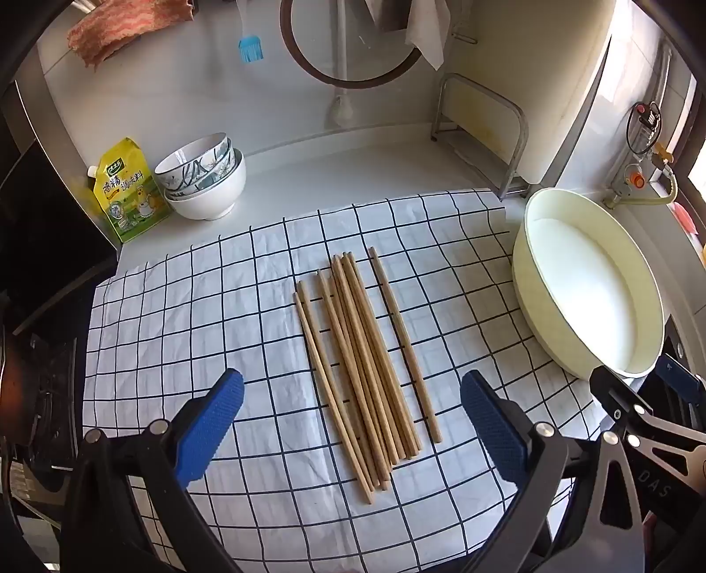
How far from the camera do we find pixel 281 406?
0.245 metres

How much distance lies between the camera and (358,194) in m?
0.398

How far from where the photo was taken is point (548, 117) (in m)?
0.231

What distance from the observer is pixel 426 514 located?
7.21 inches

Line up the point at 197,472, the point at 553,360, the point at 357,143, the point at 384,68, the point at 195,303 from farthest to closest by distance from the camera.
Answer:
1. the point at 357,143
2. the point at 384,68
3. the point at 195,303
4. the point at 553,360
5. the point at 197,472

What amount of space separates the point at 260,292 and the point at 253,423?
15.1 cm

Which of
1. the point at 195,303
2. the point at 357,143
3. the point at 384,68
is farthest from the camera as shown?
the point at 357,143

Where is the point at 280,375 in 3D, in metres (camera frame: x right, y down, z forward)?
(-0.072, 0.082, 0.259)

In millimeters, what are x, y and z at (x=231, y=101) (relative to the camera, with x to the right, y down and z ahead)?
(-191, -307, 314)

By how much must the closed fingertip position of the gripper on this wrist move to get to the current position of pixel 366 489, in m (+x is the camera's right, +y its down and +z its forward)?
(0.013, 0.142, 0.070)

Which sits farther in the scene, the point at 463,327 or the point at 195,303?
the point at 195,303

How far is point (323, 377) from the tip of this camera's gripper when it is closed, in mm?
136

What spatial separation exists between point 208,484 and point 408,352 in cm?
25.8

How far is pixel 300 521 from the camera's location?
0.606ft

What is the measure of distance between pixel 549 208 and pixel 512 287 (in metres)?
0.159

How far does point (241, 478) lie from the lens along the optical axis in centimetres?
20.6

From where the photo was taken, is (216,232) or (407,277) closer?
(407,277)

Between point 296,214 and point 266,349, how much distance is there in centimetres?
20.5

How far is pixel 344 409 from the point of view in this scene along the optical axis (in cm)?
24.1

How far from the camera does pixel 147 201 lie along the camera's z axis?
1.164 ft

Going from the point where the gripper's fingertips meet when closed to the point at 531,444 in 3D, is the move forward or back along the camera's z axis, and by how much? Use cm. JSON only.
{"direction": "back", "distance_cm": 7.2}

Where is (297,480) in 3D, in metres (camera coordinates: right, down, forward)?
(-0.051, 0.174, 0.207)

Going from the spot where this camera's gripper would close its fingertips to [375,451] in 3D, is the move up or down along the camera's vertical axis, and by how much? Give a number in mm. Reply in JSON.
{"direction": "down", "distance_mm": 107}

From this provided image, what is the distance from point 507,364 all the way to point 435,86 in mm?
493

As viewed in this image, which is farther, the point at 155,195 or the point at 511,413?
the point at 155,195

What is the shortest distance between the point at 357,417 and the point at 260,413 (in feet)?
0.317

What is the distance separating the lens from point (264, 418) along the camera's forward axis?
240 mm
